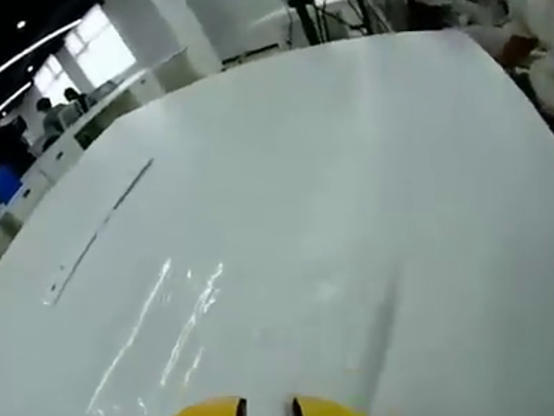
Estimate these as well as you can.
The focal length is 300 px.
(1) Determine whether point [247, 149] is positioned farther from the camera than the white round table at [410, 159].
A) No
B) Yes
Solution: B) Yes
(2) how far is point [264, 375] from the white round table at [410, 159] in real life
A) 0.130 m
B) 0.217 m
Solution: B) 0.217 m
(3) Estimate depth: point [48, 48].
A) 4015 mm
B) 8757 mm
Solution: A) 4015 mm
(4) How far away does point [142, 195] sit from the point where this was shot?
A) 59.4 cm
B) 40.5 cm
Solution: B) 40.5 cm
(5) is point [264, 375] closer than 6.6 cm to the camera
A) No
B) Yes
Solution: A) No
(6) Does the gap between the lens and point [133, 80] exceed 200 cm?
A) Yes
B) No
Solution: A) Yes
